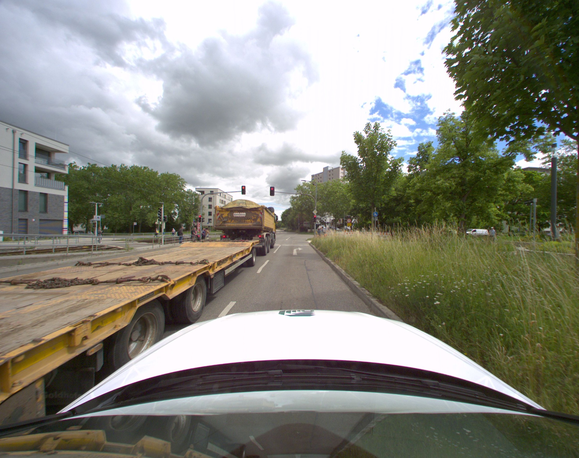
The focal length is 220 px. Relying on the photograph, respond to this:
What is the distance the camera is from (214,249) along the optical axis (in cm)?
668

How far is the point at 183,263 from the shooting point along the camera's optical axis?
3925 mm

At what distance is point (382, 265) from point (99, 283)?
5213mm

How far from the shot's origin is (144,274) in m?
2.96

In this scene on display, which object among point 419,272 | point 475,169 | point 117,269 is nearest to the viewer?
point 117,269

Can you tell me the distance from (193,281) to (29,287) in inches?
65.0

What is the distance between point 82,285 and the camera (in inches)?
96.0

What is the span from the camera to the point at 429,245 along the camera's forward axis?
22.4 feet

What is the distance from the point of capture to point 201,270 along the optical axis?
12.0ft

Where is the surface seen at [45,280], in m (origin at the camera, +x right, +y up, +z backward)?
(-2.91, -0.61, -2.54)

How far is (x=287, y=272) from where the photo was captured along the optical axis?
7610mm

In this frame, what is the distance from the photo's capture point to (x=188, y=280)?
10.8 feet

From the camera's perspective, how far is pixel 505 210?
3799cm

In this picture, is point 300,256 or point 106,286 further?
point 300,256

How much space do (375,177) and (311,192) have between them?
47437 millimetres

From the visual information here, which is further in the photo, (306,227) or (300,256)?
(306,227)

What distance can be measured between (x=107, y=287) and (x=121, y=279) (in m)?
0.38

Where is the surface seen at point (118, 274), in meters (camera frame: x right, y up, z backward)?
(-2.44, -0.64, -3.02)

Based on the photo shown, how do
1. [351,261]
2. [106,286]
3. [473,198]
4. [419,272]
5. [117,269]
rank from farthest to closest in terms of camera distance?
[473,198] > [351,261] > [419,272] > [117,269] > [106,286]

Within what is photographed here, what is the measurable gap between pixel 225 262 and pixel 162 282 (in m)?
2.50

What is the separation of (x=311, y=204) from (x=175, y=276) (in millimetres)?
61766

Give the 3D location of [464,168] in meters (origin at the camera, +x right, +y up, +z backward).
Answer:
(13.37, 4.52, -16.90)

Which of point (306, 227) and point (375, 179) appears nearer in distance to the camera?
point (375, 179)
